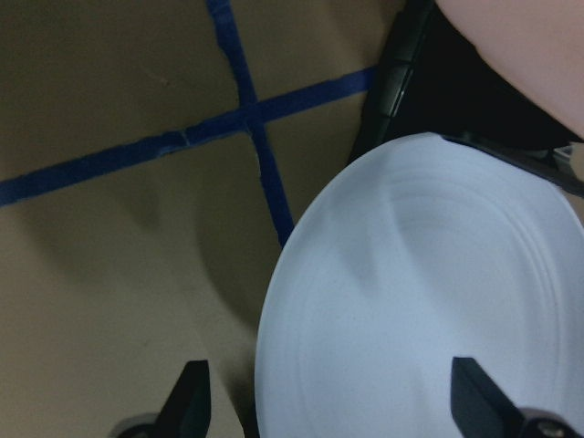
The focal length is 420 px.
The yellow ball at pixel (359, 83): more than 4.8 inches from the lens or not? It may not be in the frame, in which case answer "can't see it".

can't see it

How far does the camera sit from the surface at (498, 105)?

~7.9 inches

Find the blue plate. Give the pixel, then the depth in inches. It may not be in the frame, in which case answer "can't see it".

(429, 302), 8.7 inches

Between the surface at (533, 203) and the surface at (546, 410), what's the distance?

~4.4 inches

